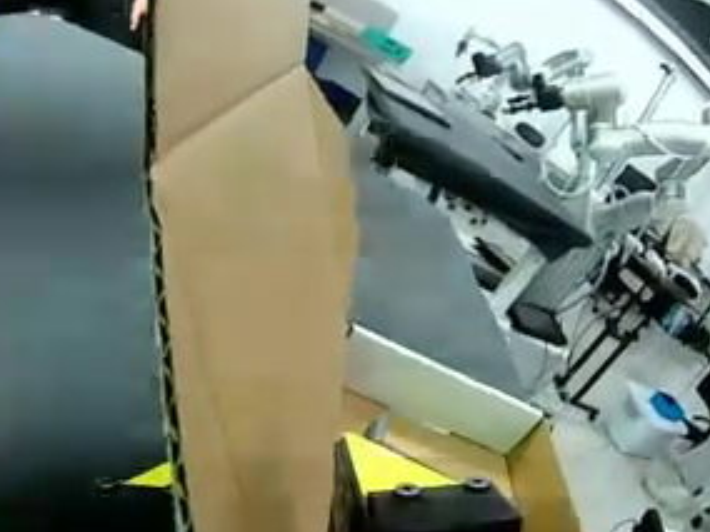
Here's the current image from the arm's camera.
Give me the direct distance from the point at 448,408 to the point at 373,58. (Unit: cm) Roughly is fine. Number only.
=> 429
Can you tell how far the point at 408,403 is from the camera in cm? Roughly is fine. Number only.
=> 30
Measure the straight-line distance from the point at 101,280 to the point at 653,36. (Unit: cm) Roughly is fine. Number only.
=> 565
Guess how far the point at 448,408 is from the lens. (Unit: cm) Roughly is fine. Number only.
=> 30
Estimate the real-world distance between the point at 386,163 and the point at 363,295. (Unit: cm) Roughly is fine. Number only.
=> 100
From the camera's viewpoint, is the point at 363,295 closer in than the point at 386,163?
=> yes
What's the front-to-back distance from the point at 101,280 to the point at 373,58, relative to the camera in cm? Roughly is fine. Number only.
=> 393
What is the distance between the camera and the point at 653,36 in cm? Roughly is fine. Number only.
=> 434
